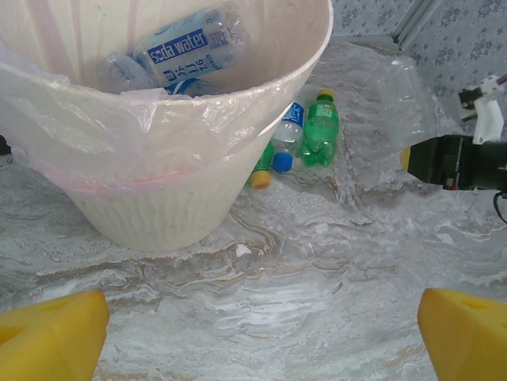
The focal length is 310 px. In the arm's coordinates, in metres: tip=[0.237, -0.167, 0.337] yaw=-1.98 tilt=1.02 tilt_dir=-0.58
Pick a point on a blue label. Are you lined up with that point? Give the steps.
Blue label: pixel (194, 40)
Where the gripper would land, going straight down: (191, 360)
Gap right in the picture ≈ -0.042 m
Gap up in the picture ≈ 0.273 m
Picture right, in the arm's axes = (cos(yaw), sin(yaw)) = (cos(-1.98), sin(-1.98)) = (-0.398, -0.917)
Picture up, in the arm's axes = (-sin(yaw), cos(yaw)) = (0.917, -0.398)
Move = gap right × picture right + gap up × picture up = -0.042 × (-0.398, -0.917) + 0.273 × (0.917, -0.398) = (0.267, -0.070) m
Target = tip + move = (0.237, -0.167) + (0.267, -0.070) = (0.504, -0.237) m
Distance to move = √(0.267² + (-0.070)²) = 0.276 m
Lined up (within 0.02 m)? 0.276 ≥ 0.02, so no
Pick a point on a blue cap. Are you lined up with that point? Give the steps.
Blue cap: pixel (282, 160)
Where the gripper would land, going straight down: (191, 360)
Gap right in the picture ≈ 0.108 m
Gap up in the picture ≈ 0.277 m
Picture right, in the arm's axes = (cos(yaw), sin(yaw)) = (cos(-1.98), sin(-1.98)) = (-0.398, -0.917)
Picture up, in the arm's axes = (-sin(yaw), cos(yaw)) = (0.917, -0.398)
Move = gap right × picture right + gap up × picture up = 0.108 × (-0.398, -0.917) + 0.277 × (0.917, -0.398) = (0.211, -0.209) m
Target = tip + move = (0.237, -0.167) + (0.211, -0.209) = (0.448, -0.376) m
Distance to move = √(0.211² + (-0.209)²) = 0.297 m
Lined up (within 0.02 m)? 0.297 ≥ 0.02, so no
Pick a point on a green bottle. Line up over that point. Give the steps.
Green bottle: pixel (259, 178)
Where the gripper would land, going straight down: (191, 360)
Gap right in the picture ≈ 0.069 m
Gap up in the picture ≈ 0.234 m
Picture right, in the arm's axes = (cos(yaw), sin(yaw)) = (cos(-1.98), sin(-1.98)) = (-0.398, -0.917)
Picture up, in the arm's axes = (-sin(yaw), cos(yaw)) = (0.917, -0.398)
Move = gap right × picture right + gap up × picture up = 0.069 × (-0.398, -0.917) + 0.234 × (0.917, -0.398) = (0.187, -0.156) m
Target = tip + move = (0.237, -0.167) + (0.187, -0.156) = (0.424, -0.323) m
Distance to move = √(0.187² + (-0.156)²) = 0.244 m
Lined up already (within 0.02 m)? 0.244 ≥ 0.02, so no
